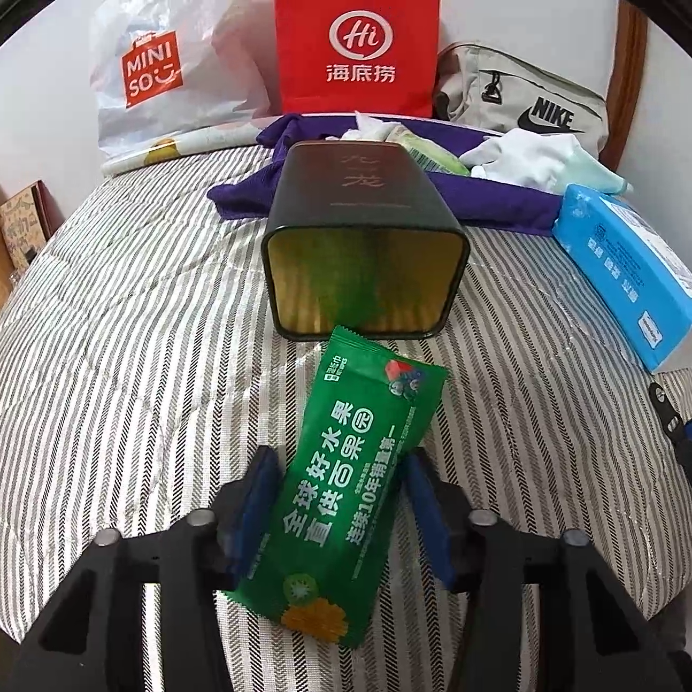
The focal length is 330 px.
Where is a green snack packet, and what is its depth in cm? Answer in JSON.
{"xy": [314, 575], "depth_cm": 9.7}
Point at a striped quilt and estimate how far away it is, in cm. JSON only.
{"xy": [133, 373], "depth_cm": 14.6}
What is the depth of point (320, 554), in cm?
10.1
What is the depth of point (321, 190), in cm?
12.2
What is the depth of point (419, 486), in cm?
10.0
